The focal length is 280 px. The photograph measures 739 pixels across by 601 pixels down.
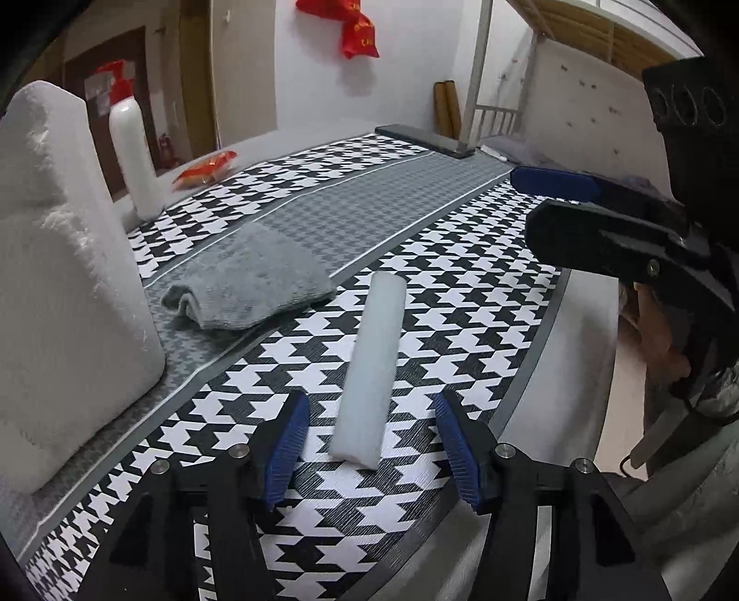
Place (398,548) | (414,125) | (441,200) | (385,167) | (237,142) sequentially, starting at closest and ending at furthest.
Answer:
(398,548) → (441,200) → (385,167) → (237,142) → (414,125)

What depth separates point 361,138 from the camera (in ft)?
1.286

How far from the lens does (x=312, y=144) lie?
36.1 centimetres

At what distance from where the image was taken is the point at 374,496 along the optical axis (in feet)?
0.336

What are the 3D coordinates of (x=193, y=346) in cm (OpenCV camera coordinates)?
(-10.1, 1.4, 14.0)

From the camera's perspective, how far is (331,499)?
0.100m

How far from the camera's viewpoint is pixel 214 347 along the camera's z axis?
14.1 cm

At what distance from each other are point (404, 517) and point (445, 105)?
2453mm

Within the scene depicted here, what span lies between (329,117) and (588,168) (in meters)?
1.831

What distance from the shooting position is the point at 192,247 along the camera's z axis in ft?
0.649

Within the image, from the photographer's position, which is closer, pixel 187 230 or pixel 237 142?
pixel 187 230

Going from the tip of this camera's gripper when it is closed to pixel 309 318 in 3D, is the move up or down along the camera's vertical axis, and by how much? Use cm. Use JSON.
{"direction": "up", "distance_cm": 3.7}

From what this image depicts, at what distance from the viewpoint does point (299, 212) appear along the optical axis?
0.752 ft

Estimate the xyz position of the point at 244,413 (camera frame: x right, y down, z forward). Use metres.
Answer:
(-0.060, 0.043, 0.120)

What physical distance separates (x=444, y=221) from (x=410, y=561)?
0.243 metres

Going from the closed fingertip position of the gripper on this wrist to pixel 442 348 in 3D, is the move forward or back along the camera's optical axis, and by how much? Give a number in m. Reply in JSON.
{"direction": "forward", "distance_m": 0.020}

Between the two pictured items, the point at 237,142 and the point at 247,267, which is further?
the point at 237,142

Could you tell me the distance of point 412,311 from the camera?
16.6cm

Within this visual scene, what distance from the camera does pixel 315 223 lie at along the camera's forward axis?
0.718 ft

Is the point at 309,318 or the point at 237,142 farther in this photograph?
the point at 237,142

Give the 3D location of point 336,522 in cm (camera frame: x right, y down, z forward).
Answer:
(-1.4, 8.1, 9.4)

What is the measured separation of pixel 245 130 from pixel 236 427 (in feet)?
5.641

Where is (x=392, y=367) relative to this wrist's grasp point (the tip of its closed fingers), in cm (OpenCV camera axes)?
(1.1, -1.3, 0.7)

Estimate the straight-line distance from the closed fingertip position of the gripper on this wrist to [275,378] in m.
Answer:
0.048

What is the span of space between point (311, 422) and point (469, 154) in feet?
1.445

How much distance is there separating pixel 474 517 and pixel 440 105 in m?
2.420

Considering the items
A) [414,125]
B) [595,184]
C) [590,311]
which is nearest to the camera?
[595,184]
